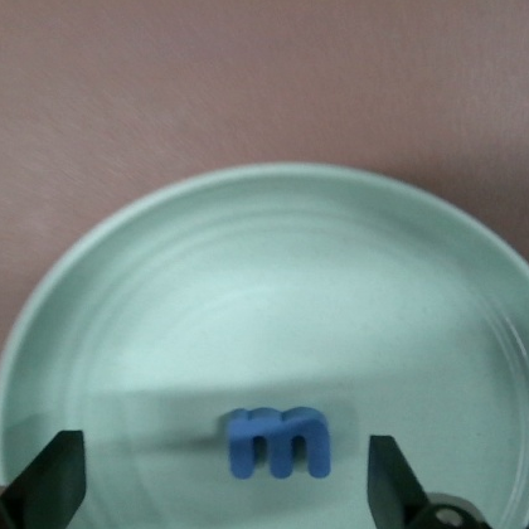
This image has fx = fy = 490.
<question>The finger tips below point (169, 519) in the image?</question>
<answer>No.</answer>
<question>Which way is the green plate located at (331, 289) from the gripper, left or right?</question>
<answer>Right.</answer>
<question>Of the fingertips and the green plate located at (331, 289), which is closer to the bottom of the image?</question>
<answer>The fingertips.</answer>
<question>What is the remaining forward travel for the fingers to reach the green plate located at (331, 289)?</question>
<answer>1.1 cm.</answer>
